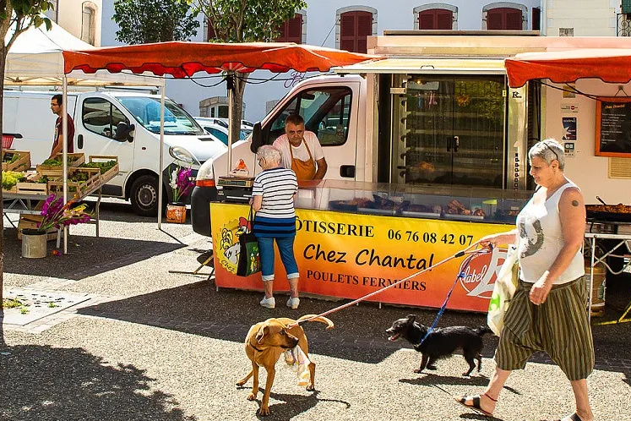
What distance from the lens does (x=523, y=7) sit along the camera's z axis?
91.6 ft

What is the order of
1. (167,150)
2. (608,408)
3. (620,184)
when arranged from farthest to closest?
(167,150)
(620,184)
(608,408)

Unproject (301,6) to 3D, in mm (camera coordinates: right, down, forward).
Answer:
(-272, -3880, 16926)

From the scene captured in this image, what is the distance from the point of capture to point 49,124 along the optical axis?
16.5 m

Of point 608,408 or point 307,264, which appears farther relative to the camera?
point 307,264

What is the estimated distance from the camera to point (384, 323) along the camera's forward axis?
8.13m

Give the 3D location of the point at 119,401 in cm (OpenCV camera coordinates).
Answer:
(-121, 117, 568)

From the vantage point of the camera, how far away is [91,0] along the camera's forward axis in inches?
1448

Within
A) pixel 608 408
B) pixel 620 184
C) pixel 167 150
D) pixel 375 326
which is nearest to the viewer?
pixel 608 408

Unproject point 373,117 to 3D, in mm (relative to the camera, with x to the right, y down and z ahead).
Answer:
(678, -1076, 10423)

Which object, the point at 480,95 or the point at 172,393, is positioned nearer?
the point at 172,393

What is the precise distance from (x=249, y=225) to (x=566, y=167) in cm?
350

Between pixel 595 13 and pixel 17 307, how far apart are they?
20221mm

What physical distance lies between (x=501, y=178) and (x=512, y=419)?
517 cm

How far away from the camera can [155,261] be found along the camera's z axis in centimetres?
1083

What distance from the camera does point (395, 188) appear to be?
10079 mm

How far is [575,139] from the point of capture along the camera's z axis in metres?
9.78

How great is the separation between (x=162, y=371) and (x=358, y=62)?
16.1 ft

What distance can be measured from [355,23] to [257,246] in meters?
22.1

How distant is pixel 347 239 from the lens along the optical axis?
8710mm

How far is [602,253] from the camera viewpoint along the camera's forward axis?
8902mm

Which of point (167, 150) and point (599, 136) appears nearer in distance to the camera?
point (599, 136)

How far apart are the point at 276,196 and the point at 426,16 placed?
71.9 feet
